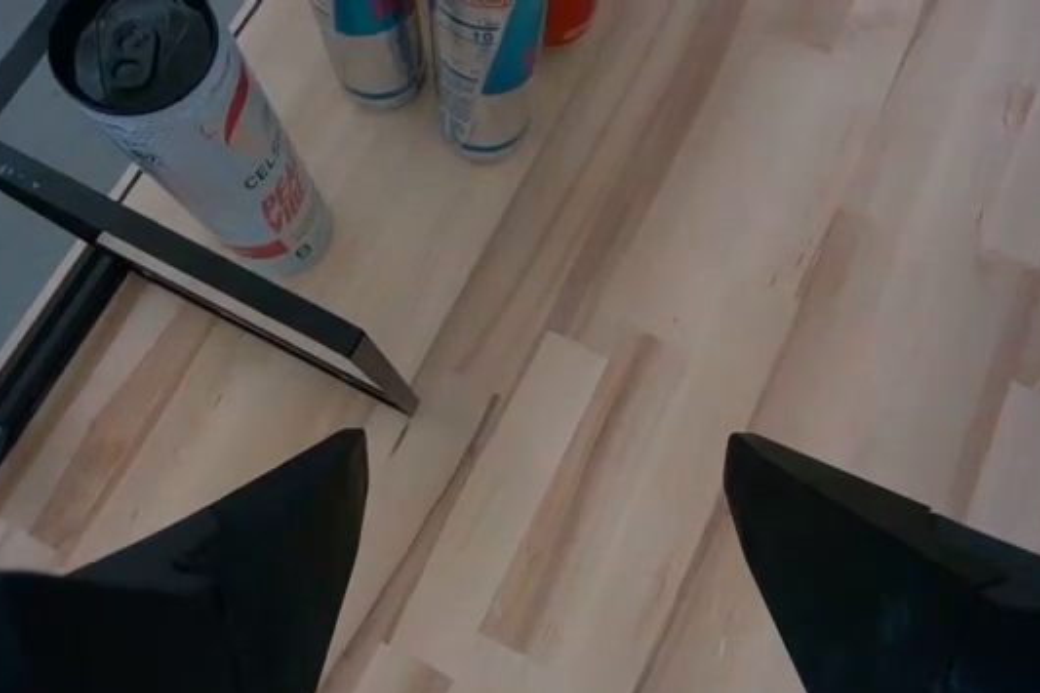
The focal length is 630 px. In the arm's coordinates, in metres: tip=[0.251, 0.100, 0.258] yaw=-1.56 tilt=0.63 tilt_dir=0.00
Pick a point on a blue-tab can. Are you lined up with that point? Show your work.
Blue-tab can: at (377, 86)
Going straight down, the gripper lands at: (522, 520)
Offset right in the image ~ -0.081 m
Offset up in the image ~ 0.230 m
Image right, in the arm's axes = (cos(yaw), sin(yaw)) = (cos(-1.56), sin(-1.56)) = (0.011, -1.000)
Image up, in the arm's axes = (-sin(yaw), cos(yaw)) = (1.000, 0.011)
Move = offset right * image right + offset up * image up = -0.081 * (0.011, -1.000) + 0.230 * (1.000, 0.011) = (0.229, 0.084) m
New position = tip + move = (0.251, 0.100) + (0.229, 0.084) = (0.480, 0.184) m
Distance to move = sqrt(0.229**2 + 0.084**2) = 0.244 m
Lined up (within 0.02 m)? 0.244 >= 0.02, so no
